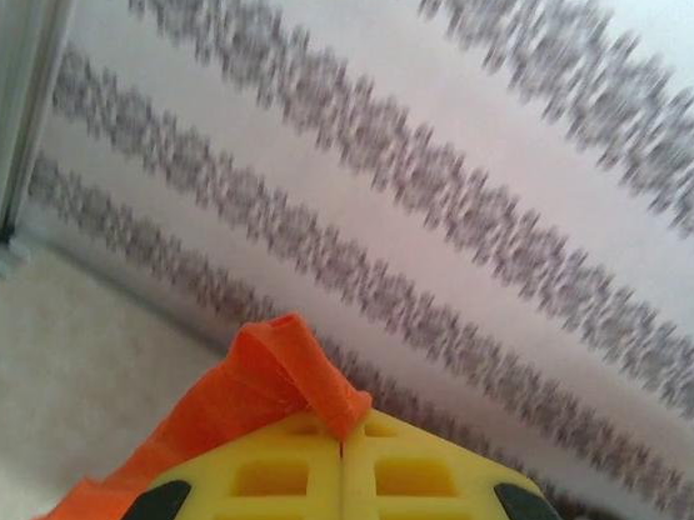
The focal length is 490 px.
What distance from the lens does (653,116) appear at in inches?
13.82

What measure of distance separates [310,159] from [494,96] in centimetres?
15.9

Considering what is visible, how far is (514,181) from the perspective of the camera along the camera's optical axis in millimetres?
404

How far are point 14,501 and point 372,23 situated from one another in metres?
0.480

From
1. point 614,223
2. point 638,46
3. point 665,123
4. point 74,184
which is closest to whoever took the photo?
point 638,46

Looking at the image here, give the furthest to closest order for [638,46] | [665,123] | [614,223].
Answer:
[614,223], [665,123], [638,46]

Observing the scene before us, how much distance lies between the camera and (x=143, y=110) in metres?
0.432

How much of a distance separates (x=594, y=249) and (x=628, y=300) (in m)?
0.069

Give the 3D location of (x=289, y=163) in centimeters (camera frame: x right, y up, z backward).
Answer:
(-5.1, 8.6, -43.7)

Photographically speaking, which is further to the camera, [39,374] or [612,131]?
[39,374]

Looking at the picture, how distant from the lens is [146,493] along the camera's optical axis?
0.202 ft

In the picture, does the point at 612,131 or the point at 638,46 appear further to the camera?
the point at 612,131

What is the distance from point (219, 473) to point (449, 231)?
40.0 centimetres

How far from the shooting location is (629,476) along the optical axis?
61.2cm

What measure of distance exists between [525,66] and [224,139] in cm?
25.3

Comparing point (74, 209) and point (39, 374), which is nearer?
point (39, 374)

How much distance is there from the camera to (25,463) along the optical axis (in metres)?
0.425

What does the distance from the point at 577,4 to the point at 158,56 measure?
12.42 inches

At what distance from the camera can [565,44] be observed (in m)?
0.333

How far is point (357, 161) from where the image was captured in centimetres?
42.3

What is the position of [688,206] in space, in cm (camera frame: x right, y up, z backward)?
(26.9, 4.2, -38.7)

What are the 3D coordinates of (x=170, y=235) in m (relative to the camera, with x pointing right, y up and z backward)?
(-0.188, 0.026, -0.521)

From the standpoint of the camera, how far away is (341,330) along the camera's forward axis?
558mm
